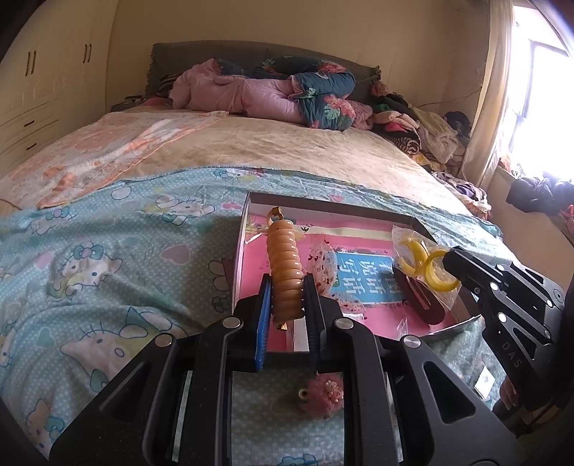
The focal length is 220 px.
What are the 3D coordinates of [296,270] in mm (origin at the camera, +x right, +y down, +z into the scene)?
(5, 23, 119)

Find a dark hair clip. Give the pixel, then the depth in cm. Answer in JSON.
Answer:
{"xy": [419, 301], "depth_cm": 22.9}

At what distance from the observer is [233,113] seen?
42.46 inches

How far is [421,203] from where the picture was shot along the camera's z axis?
0.517 m

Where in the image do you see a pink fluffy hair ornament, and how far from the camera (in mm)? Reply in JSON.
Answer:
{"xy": [324, 393], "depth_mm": 123}

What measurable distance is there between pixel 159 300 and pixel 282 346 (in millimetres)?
121

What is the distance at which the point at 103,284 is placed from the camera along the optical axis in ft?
0.570

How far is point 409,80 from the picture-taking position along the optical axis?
5.634 ft

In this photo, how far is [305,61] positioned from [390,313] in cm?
154.3

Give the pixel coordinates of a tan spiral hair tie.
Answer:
(284, 265)

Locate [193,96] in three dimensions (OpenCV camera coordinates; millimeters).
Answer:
(-568, -807, 1094)

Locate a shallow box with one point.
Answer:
(247, 222)

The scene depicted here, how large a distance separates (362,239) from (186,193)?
301 mm

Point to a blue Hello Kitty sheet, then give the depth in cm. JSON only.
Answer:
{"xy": [107, 258], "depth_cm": 20.7}

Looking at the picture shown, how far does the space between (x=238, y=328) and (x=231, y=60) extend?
2072 mm

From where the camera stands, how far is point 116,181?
33.3 centimetres

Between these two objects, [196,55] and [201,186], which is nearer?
[201,186]

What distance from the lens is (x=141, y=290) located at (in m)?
0.175

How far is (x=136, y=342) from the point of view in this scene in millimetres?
139

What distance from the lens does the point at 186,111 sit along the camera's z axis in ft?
3.500

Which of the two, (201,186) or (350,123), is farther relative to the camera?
(350,123)

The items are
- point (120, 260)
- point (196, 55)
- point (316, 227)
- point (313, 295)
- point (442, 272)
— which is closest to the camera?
point (313, 295)
